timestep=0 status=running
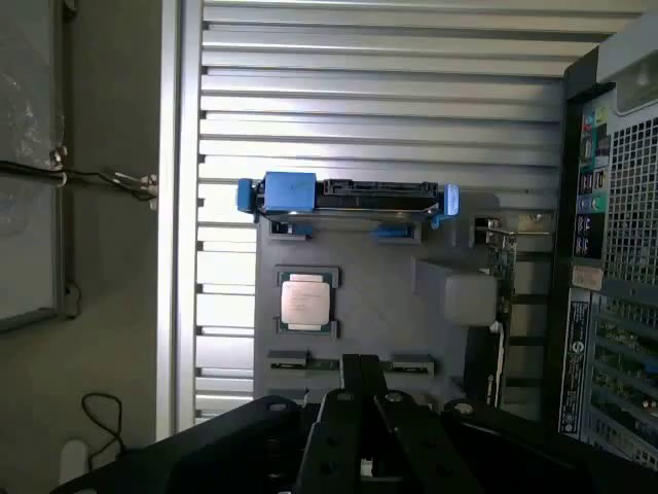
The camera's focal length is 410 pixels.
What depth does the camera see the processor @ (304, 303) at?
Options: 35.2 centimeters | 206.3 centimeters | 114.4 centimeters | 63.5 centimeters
35.2 centimeters
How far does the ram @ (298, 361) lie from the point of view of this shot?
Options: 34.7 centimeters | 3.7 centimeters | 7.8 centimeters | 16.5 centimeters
34.7 centimeters
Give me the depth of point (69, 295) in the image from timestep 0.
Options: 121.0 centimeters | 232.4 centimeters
121.0 centimeters
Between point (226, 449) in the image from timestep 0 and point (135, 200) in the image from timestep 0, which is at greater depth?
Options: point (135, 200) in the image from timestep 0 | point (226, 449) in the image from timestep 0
point (135, 200) in the image from timestep 0
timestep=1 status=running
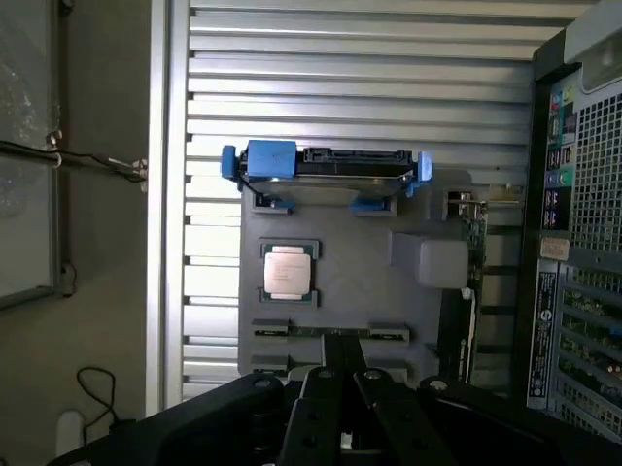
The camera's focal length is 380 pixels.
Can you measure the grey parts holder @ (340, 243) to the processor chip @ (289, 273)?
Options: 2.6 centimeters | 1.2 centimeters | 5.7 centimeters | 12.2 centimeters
5.7 centimeters
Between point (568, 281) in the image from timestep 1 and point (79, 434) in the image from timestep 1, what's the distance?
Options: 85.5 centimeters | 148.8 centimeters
148.8 centimeters
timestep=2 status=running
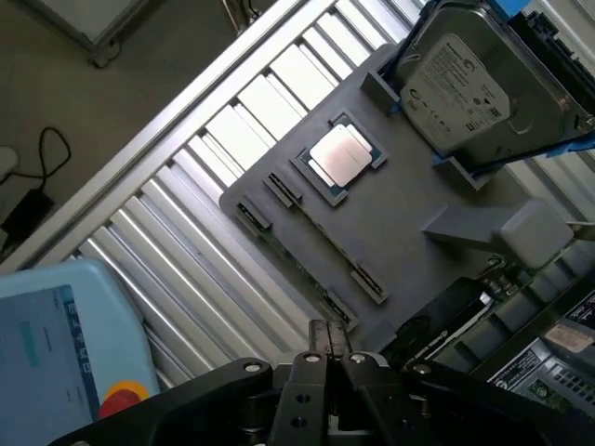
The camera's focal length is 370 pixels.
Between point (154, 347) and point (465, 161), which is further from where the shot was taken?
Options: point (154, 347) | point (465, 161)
point (154, 347)
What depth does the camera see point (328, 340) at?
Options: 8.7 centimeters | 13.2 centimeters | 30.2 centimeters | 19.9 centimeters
13.2 centimeters
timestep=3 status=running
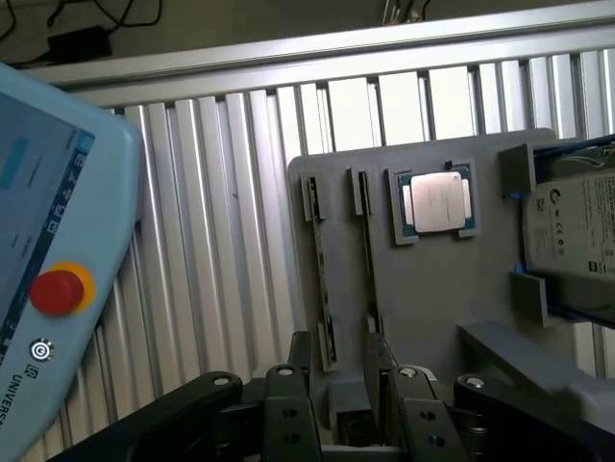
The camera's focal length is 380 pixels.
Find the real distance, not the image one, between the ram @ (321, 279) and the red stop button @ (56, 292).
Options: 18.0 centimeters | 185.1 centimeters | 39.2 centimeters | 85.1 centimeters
18.0 centimeters
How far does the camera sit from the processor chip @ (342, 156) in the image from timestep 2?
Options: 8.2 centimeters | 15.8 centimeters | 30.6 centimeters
30.6 centimeters
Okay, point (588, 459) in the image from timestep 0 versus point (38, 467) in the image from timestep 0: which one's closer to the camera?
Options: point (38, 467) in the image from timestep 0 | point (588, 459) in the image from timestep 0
point (588, 459) in the image from timestep 0
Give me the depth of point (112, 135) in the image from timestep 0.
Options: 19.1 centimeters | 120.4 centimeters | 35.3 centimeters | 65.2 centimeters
120.4 centimeters
